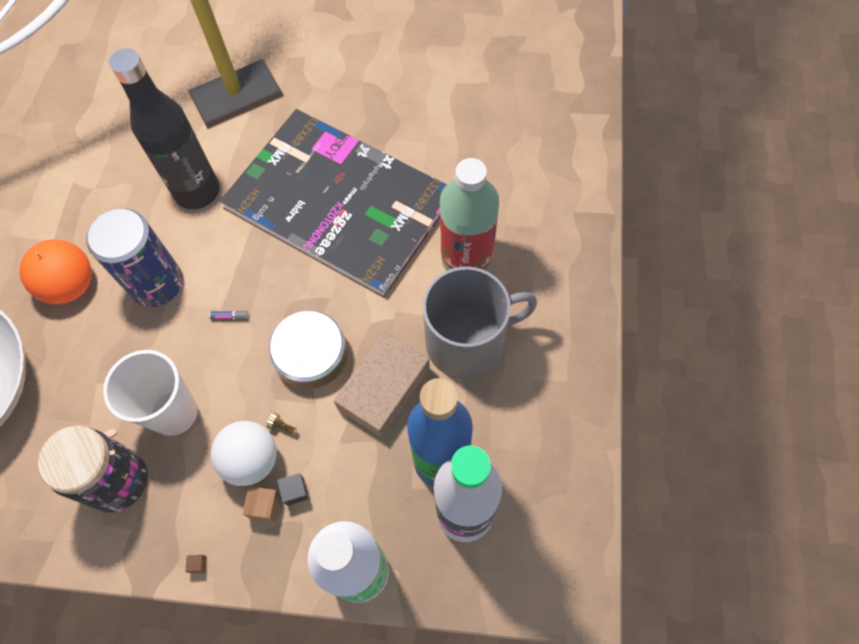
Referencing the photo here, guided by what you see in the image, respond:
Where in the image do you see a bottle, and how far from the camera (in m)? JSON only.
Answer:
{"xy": [438, 428], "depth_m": 0.636}

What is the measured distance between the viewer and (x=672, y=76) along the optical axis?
1912 mm

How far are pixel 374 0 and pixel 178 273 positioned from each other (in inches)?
19.41

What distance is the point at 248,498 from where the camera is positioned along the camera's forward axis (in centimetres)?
77.6

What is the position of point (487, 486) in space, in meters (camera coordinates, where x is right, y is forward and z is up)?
(0.048, 0.628, -0.137)

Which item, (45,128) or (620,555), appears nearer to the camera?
(620,555)

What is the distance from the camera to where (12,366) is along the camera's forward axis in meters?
0.856

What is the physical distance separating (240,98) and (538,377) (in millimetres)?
534

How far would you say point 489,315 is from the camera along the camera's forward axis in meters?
0.872

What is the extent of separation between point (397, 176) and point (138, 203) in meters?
0.330

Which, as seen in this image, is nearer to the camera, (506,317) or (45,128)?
(506,317)

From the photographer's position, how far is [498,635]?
0.746 m

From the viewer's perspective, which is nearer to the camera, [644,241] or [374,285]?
[374,285]

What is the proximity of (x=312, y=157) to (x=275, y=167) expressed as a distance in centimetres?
4.9

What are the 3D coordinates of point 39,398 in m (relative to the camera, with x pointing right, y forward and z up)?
(-0.441, 0.854, -0.086)

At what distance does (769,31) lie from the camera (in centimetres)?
196.1

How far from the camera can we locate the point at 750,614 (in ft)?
4.642

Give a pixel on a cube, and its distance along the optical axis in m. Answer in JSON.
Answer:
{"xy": [196, 563], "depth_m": 0.764}

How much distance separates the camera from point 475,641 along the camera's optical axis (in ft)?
4.619
